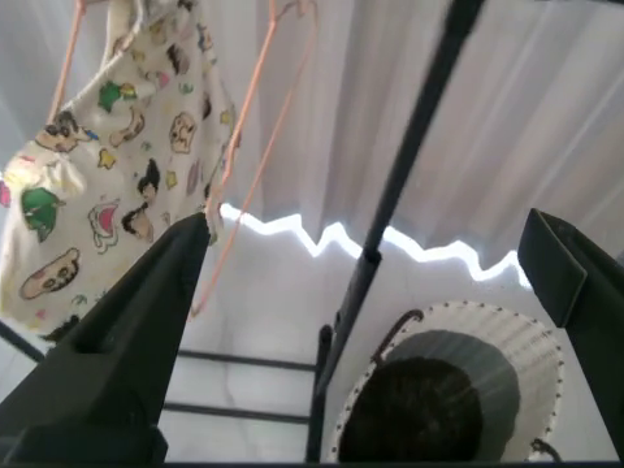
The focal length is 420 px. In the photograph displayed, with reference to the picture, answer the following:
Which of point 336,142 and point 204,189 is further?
point 336,142

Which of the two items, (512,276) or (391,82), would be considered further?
(512,276)

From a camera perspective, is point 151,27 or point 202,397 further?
point 202,397

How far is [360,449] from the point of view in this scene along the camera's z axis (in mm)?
1050

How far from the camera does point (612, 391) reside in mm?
114

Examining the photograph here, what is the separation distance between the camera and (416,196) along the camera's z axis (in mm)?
1289

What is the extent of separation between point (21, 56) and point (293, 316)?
0.99 meters

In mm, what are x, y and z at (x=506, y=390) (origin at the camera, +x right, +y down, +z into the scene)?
(449, 362, 944)

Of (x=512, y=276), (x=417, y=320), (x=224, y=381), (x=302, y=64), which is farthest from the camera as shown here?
(x=512, y=276)

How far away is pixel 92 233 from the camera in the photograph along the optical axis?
15.72 inches

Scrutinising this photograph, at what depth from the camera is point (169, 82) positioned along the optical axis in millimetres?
480

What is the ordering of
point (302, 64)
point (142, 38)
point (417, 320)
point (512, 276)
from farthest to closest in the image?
point (512, 276) > point (302, 64) > point (417, 320) > point (142, 38)

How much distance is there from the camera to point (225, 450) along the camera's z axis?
3.490ft

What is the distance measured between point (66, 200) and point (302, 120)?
0.81 meters

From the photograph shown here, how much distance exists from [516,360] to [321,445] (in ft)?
1.75

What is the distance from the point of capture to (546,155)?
3.530 feet

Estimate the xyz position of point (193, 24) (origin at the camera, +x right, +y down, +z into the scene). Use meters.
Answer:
(-0.138, -0.245, 0.494)

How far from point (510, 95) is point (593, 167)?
0.35m

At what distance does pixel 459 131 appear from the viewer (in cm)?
106.4

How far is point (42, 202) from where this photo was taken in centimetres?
34.0

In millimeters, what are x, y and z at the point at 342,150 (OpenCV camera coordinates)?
(85, -233, 1163)

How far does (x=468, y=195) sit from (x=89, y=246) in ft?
3.58

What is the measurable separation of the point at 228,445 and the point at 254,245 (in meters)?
0.59
